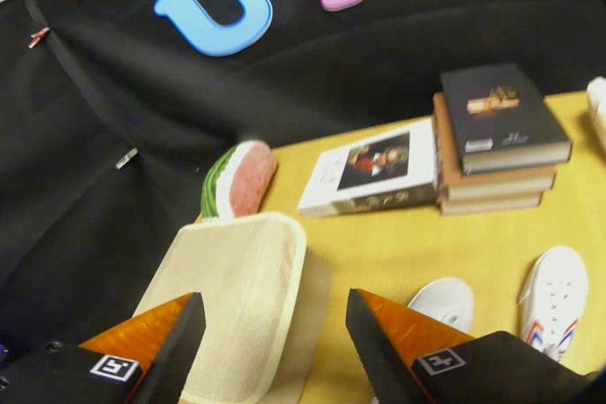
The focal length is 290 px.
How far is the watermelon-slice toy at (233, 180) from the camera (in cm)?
72.3
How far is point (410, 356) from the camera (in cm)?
7.5
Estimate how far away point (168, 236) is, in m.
1.211
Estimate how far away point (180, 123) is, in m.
1.045
